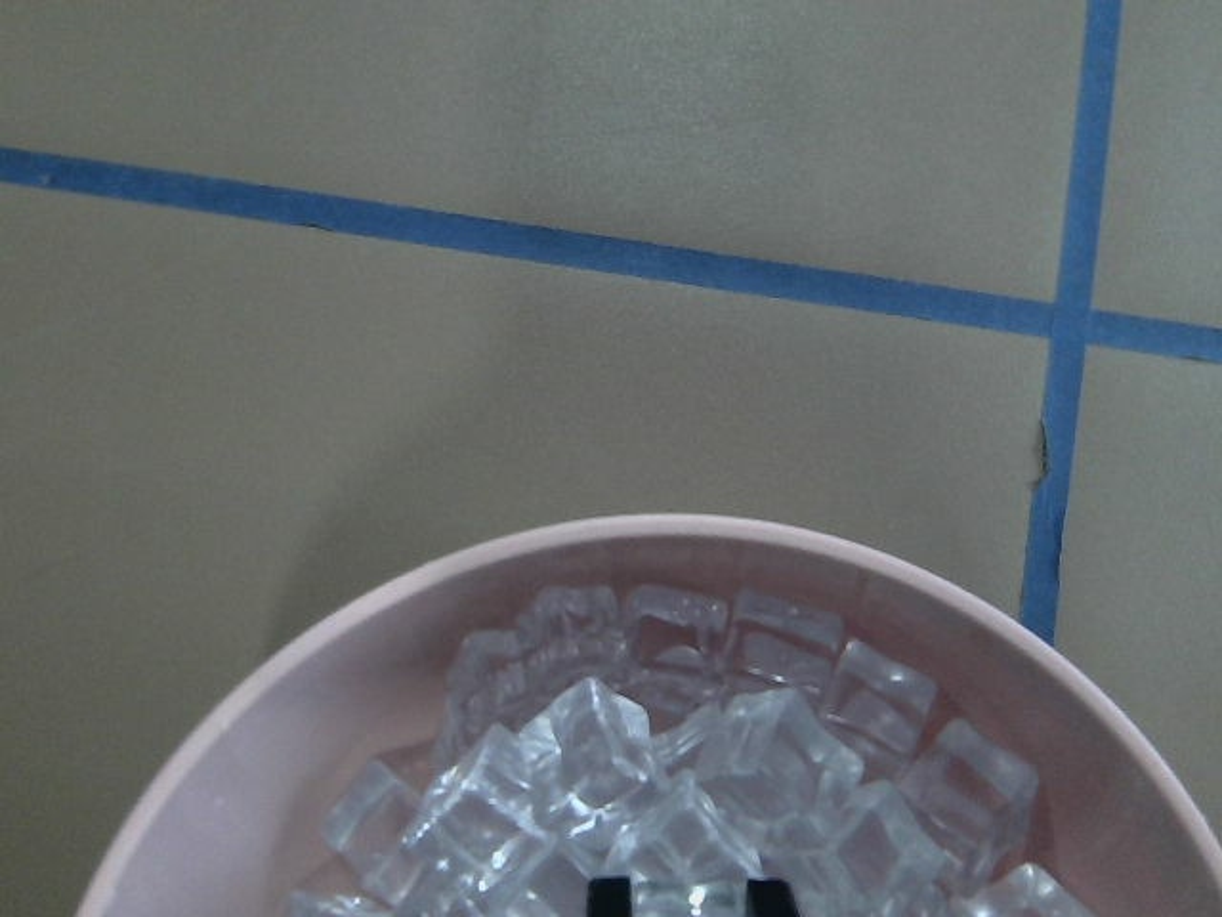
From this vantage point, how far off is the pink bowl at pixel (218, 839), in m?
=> 0.165 meters
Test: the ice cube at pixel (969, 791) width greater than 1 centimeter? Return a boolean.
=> True
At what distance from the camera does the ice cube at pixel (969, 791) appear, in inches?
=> 7.2 inches
